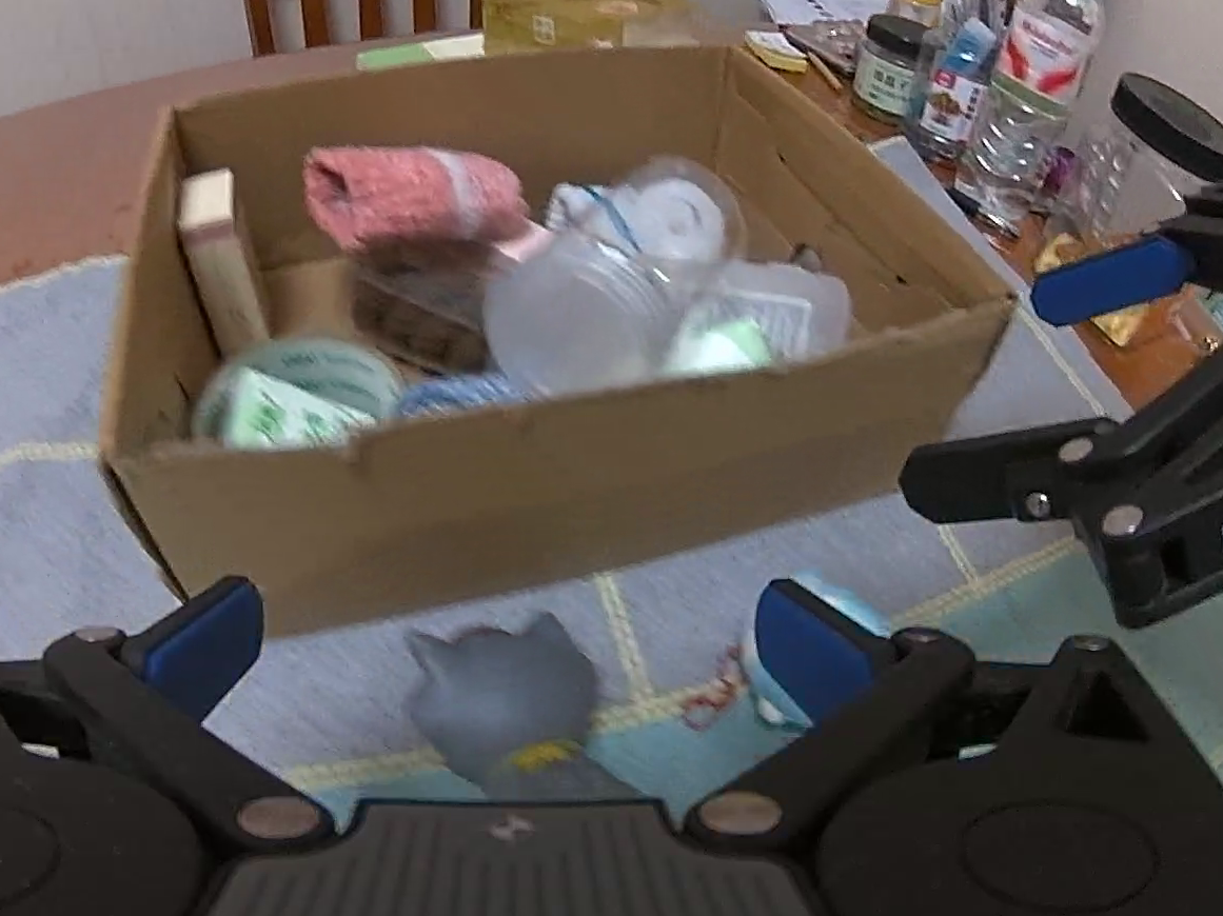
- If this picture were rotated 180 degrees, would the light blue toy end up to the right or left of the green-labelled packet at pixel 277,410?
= left
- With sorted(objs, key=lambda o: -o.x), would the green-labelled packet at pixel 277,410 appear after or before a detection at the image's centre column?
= after
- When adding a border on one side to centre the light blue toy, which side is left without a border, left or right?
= left
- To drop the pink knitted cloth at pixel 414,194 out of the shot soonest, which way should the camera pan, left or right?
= right
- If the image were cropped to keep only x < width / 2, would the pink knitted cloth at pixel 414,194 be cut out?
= no
